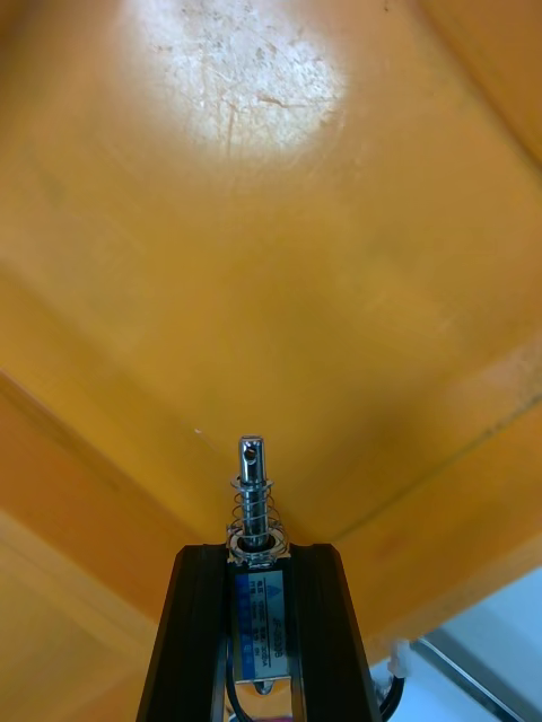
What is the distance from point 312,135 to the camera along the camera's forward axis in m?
0.201

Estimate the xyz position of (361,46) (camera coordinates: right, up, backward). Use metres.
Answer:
(0.044, 0.131, -0.189)

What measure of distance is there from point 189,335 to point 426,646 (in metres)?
0.238

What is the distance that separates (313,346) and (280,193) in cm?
7.9

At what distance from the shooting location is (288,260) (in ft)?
0.723

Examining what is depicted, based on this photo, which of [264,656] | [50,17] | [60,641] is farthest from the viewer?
[60,641]

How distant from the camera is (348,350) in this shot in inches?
9.21

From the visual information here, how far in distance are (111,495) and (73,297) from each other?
114mm

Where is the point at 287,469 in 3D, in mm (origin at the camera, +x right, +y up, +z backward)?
(16, -70, -260)

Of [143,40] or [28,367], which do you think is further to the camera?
[28,367]

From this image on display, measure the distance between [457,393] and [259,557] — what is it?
0.594 ft

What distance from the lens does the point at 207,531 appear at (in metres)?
0.277

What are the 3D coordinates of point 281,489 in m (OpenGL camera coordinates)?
(0.013, -0.083, -0.264)

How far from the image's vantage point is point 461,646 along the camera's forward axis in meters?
0.299

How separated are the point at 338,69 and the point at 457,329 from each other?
0.136 metres

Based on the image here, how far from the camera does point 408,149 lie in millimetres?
201

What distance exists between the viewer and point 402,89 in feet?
0.635

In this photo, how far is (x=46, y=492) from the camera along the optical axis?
8.81 inches

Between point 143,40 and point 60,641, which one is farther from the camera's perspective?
point 60,641

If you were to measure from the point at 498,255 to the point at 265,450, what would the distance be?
15.9 cm

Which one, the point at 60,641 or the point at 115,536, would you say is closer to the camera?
the point at 115,536

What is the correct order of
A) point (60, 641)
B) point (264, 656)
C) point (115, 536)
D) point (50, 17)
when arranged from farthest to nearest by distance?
point (60, 641)
point (115, 536)
point (50, 17)
point (264, 656)

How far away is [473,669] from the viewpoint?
305mm
